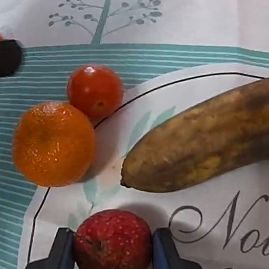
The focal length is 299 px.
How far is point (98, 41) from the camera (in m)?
0.179
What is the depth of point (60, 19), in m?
0.198
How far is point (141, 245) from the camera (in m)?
0.114
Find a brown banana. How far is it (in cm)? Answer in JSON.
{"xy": [268, 131], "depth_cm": 10.1}
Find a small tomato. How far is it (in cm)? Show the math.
Pixel: (94, 90)
Opposite edges: (73, 71), (116, 109)
Span in the image = sqrt((116 - 73)^2 + (109 - 71)^2) = 57 px
Physical span ≈ 2.9 cm
Distance from the camera = focal length * physical span / span in the image = 299 * 2.9 / 57 = 15.2 cm
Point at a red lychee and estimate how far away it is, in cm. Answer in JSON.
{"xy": [112, 246], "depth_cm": 11.1}
